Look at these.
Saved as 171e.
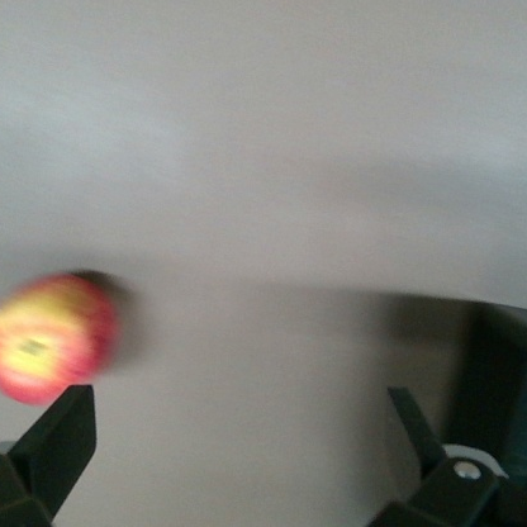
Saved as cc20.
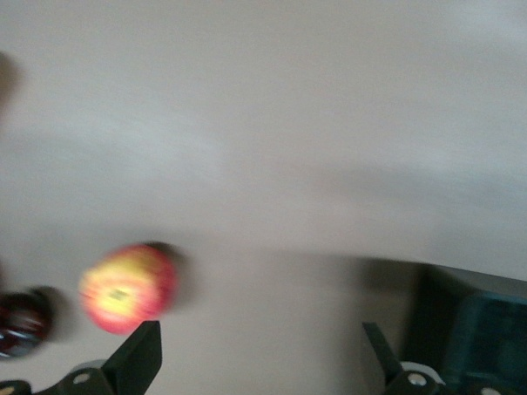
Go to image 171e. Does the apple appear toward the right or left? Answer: Left.
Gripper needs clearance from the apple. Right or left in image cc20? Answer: Right.
